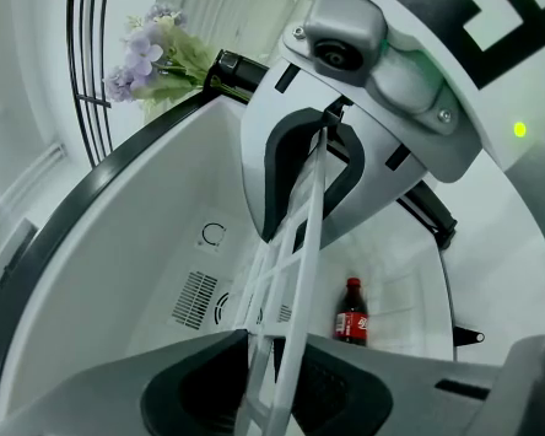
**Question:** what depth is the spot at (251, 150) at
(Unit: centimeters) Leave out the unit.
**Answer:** 10.9

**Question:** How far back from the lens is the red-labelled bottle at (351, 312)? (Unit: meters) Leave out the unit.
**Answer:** 0.308

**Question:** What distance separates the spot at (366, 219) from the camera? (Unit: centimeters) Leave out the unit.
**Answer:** 9.8

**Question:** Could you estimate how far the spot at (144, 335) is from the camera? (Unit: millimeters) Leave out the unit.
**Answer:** 200

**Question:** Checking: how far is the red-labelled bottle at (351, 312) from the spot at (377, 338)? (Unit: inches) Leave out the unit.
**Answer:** 2.8

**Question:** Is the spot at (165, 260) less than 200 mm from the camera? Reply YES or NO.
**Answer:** NO.

